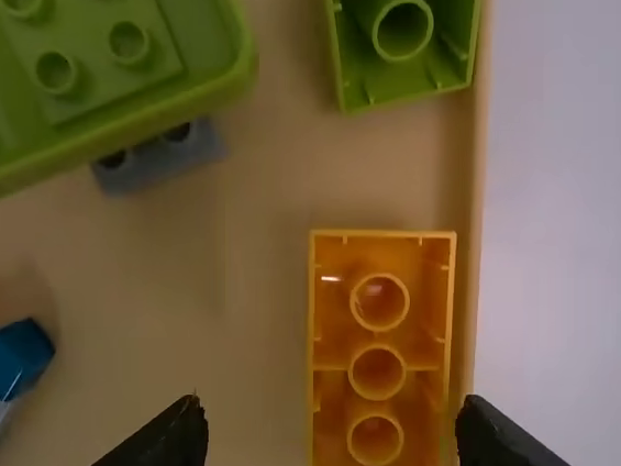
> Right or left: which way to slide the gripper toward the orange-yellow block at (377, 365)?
Pretty sure it's right.
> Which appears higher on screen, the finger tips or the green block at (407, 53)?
In the picture, the green block at (407, 53) appears higher than the finger tips.
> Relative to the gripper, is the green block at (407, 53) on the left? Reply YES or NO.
NO
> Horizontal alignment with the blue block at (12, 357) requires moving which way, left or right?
Left, as far as I can tell.
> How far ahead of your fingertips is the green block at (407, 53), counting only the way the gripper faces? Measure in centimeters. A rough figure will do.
4 cm.
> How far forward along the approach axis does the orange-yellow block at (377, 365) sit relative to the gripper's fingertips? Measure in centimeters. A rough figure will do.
Looks like 1 cm.
